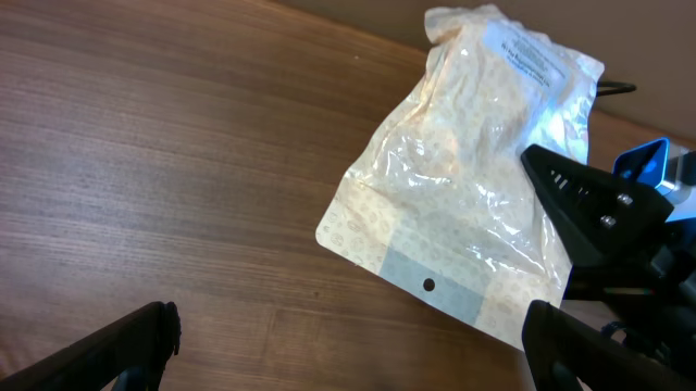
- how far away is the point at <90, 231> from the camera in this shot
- In this image, the depth of the point at <90, 231> is roughly 271 millimeters.
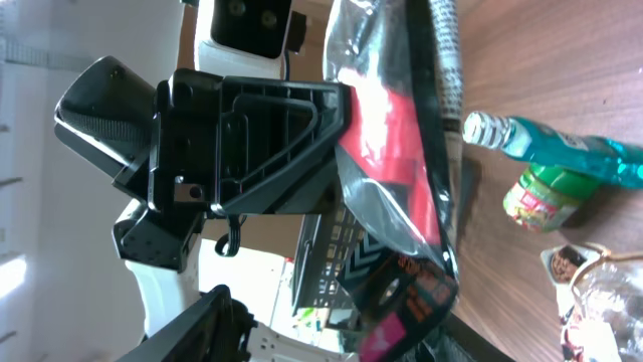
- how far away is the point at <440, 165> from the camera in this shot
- In this image, the depth of the point at <440, 165> is roughly 81 millimeters.
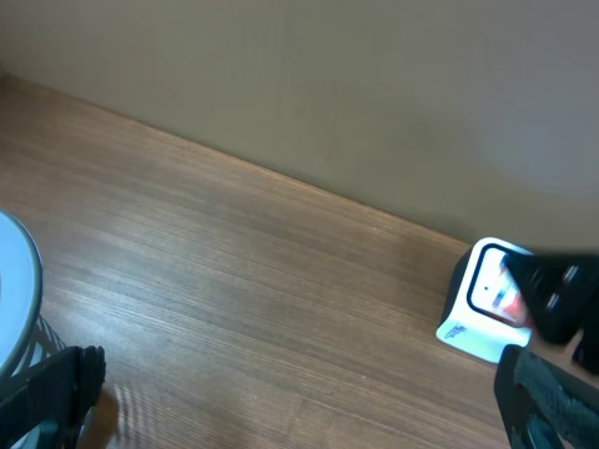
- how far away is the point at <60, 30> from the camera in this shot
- In this image, the depth of the point at <60, 30> is roughly 548 millimeters.
